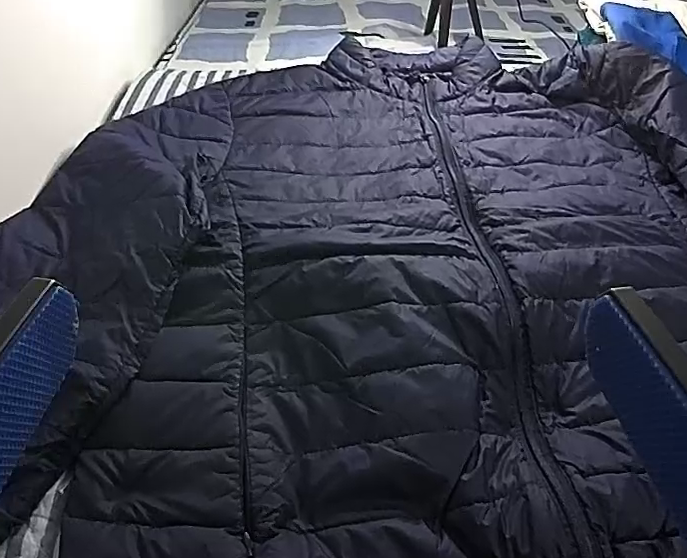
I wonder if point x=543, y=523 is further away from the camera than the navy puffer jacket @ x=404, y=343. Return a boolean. false
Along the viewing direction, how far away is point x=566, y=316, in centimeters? approximately 47.5 cm
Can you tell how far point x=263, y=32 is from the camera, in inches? approximately 40.0 in
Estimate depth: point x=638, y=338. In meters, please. approximately 0.098 m
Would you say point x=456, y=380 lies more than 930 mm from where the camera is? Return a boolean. false
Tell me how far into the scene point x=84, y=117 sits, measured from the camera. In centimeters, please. approximately 70.2 cm
